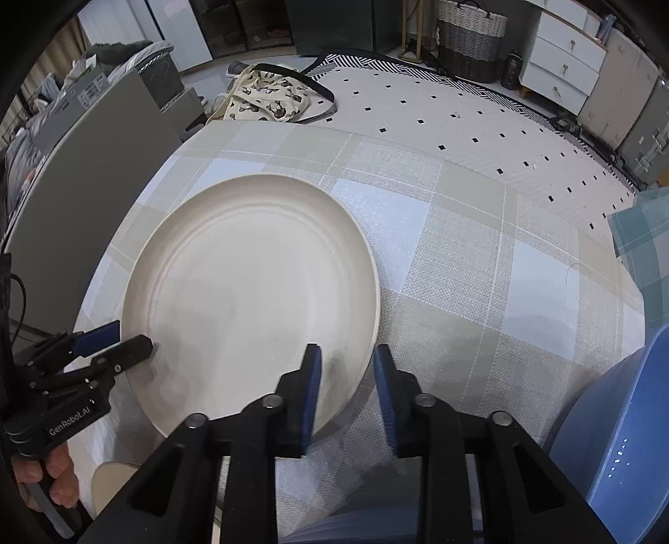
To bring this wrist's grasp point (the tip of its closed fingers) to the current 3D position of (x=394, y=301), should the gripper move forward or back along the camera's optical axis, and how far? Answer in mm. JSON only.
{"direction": "forward", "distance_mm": 29}

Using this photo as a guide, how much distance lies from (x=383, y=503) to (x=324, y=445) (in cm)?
5.6

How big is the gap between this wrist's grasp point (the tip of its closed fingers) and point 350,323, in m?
0.025

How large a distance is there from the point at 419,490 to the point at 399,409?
97 millimetres

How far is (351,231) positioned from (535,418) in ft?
0.586

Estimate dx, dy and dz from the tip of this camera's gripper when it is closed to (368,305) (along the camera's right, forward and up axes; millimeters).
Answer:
(11, 10, 27)

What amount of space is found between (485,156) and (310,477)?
2.850ft

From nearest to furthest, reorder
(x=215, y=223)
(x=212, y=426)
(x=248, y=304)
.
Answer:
(x=212, y=426) < (x=248, y=304) < (x=215, y=223)

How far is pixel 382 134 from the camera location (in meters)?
0.689

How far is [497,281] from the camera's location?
0.155 meters

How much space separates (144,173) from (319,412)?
0.475 metres

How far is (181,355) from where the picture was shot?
157 mm

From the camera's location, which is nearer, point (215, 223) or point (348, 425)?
point (348, 425)

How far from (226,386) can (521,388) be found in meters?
0.195

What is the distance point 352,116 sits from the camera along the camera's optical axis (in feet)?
2.410

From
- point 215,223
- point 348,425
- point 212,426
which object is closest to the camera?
point 212,426

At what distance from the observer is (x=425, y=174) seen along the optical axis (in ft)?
0.619

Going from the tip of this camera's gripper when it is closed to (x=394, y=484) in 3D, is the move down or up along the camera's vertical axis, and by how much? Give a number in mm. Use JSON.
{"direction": "down", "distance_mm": 82}

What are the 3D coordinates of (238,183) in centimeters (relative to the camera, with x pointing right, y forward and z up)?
(-8.4, 17.4, 8.1)

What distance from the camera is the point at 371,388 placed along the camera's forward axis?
0.468ft

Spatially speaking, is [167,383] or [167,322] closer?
[167,383]

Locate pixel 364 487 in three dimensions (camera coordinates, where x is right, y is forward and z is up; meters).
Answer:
(0.011, 0.121, -0.121)

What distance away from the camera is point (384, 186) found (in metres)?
0.187

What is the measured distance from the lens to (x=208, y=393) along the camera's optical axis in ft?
0.480

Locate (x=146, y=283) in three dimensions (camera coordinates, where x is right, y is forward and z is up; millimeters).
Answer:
(-165, 164, 4)

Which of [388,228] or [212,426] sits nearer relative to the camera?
[212,426]

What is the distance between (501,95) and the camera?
78.4 cm
